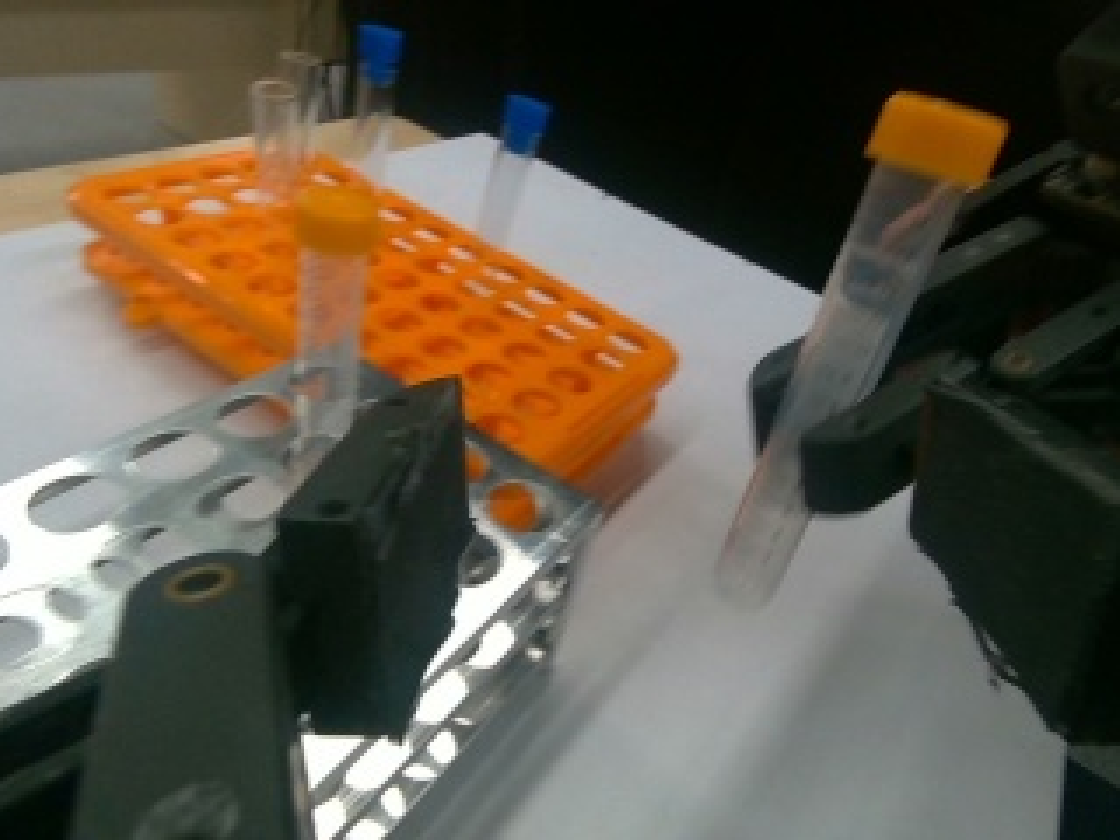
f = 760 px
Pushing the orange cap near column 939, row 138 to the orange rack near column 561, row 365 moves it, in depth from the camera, farther
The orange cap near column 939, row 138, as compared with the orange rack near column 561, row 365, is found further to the right in the image.
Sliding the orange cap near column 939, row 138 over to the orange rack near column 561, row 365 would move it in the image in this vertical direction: down.
